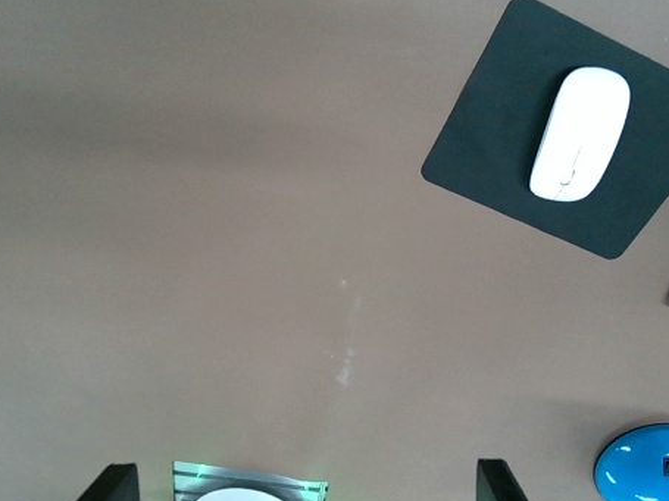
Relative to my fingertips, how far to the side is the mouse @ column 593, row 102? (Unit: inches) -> Around 7.8 inches to the right.
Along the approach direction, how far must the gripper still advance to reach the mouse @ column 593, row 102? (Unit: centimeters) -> Still 28.4 centimeters.
